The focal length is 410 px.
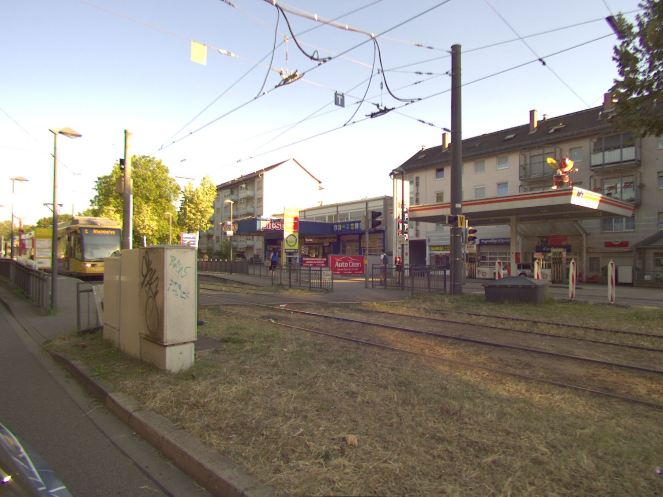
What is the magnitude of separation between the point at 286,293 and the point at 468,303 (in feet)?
24.0

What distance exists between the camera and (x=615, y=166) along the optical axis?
30.6 metres

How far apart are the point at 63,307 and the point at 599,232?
35563 mm

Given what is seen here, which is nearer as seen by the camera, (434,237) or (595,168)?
(595,168)

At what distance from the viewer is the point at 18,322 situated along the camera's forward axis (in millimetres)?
9305

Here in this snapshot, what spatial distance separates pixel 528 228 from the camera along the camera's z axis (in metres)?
35.3

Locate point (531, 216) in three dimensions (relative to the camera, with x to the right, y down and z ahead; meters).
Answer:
(14.08, -2.17, 28.44)

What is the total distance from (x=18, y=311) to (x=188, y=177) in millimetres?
25921

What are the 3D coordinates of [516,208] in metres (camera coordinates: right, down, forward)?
(10.86, -2.31, 23.79)

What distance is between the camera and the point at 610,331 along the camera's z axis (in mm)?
7704

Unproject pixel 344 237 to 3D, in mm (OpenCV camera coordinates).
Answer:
(1748, -1377, 55857)

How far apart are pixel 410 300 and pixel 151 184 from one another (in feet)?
197

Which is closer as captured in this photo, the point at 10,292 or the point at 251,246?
the point at 10,292

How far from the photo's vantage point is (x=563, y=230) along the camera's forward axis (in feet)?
111

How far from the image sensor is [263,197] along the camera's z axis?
69381 mm

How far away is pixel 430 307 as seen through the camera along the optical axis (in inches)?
463

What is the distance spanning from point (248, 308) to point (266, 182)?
6014cm

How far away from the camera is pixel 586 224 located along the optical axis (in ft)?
108

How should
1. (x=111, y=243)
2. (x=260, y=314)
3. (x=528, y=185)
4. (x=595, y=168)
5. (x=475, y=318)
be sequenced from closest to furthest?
(x=475, y=318) < (x=260, y=314) < (x=111, y=243) < (x=595, y=168) < (x=528, y=185)

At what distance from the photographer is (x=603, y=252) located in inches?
1260

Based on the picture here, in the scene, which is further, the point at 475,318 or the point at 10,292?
the point at 10,292

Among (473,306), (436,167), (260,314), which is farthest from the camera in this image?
(436,167)

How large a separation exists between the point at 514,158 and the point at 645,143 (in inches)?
406
